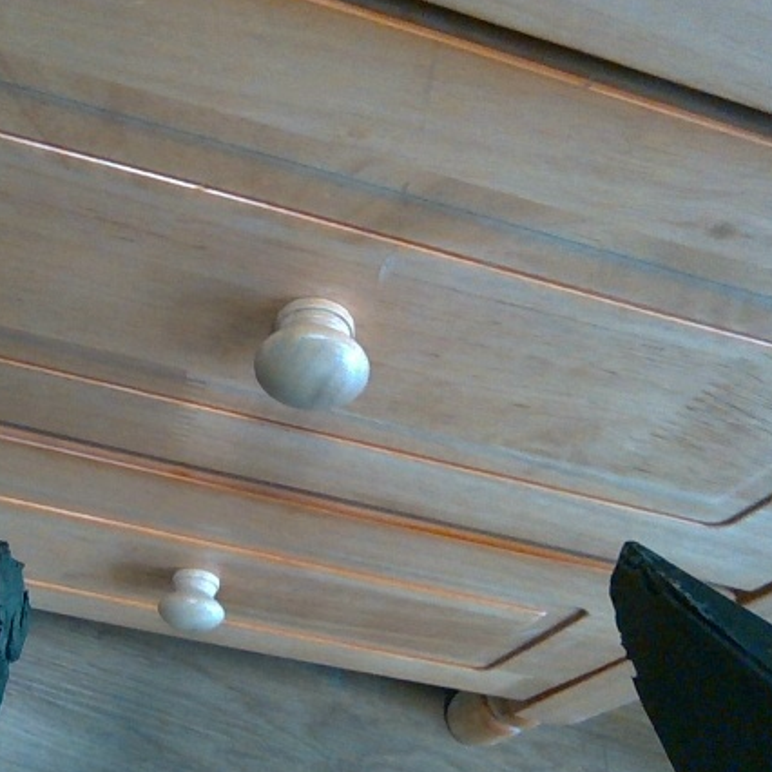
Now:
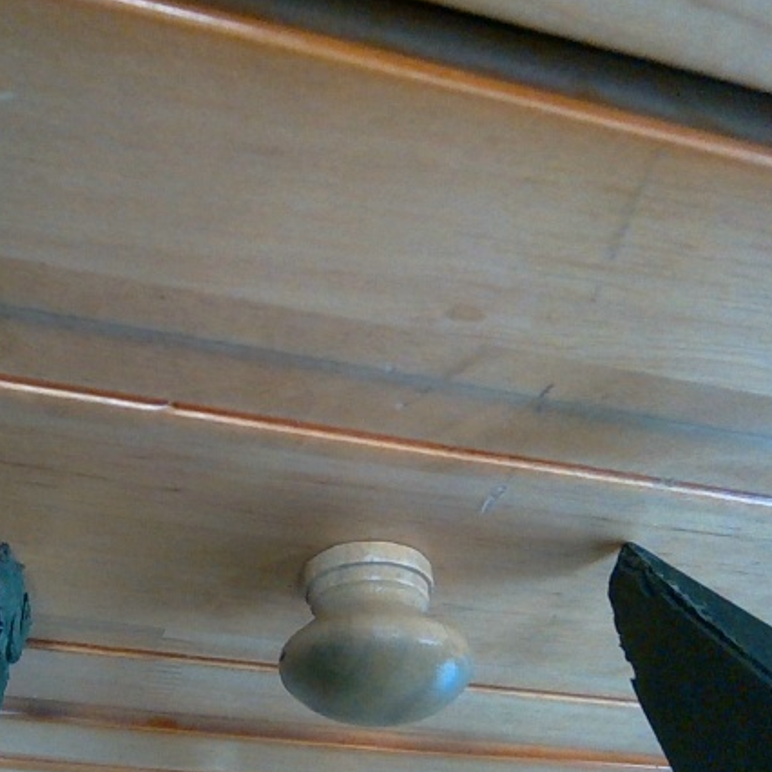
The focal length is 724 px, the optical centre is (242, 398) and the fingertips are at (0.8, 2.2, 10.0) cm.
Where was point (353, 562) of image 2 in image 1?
[303, 307]
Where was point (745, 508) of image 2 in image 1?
[538, 287]
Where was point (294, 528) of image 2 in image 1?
[270, 283]
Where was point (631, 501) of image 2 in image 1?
[468, 276]
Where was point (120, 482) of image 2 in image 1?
[171, 240]
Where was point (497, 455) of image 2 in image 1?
[386, 235]
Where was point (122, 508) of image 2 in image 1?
[170, 261]
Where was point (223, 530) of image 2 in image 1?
[228, 282]
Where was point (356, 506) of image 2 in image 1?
[307, 268]
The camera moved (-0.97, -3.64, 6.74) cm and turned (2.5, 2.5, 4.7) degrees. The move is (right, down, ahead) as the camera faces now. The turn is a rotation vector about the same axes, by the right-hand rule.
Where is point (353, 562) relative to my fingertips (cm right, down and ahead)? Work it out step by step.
In image 1: (303, 307)
Lens distortion: small
With the camera's turn undone = (303, 307) rotated by (-2.5, -2.5, -4.7) degrees = (265, 336)
Shift in y = 336 - 562 = -226 px
Pixels from centre = 336 - 398 = -62 px
Depth = (focal length × move down - pixels from centre × move ahead) / shift = (724 × (-3.64) - (-62) × 6.74) / (-226) = (-2635.36 - (-417.88)) / (-226) = -2217.48 / (-226) = 9.8 cm
Right of the camera = (x - centre x) × depth / focal length = (353 - 242) × 9.8 / 724 = 1.5 cm
Down from the camera = (y - centre y) × depth / focal length = (562 - 398) × 9.8 / 724 = 2.2 cm
Offset = (right, down, depth) - fingertips = (1.5, 2.2, 9.8) - (0.8, 2.2, 10.0) = (0.7, 0.0, -0.2) cm
Between the fingers? yes
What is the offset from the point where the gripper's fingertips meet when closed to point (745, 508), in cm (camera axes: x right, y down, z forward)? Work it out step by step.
In image 1: (538, 287)
Lens distortion: small
With the camera's turn undone = (538, 287) rotated by (-2.5, -2.5, -4.7) degrees = (492, 299)
Shift in x = 492 - 745 = -253 px
Pixels from centre = 492 - 242 = 250 px
Depth = (focal length × move right - pixels from centre × move ahead) / shift = (724 × (-0.97) - 250 × 6.74) / (-253) = (-702.28 - 1685) / (-253) = -2387.28 / (-253) = 9.4 cm
Right of the camera = (x - centre x) × depth / focal length = (745 - 242) × 9.4 / 724 = 6.5 cm
Down from the camera = (y - centre y) × depth / focal length = (508 - 398) × 9.4 / 724 = 1.4 cm
Offset = (right, down, depth) - fingertips = (6.5, 1.4, 9.4) - (0.8, 2.2, 10.0) = (5.7, -0.8, -0.6) cm
Between the fingers? no
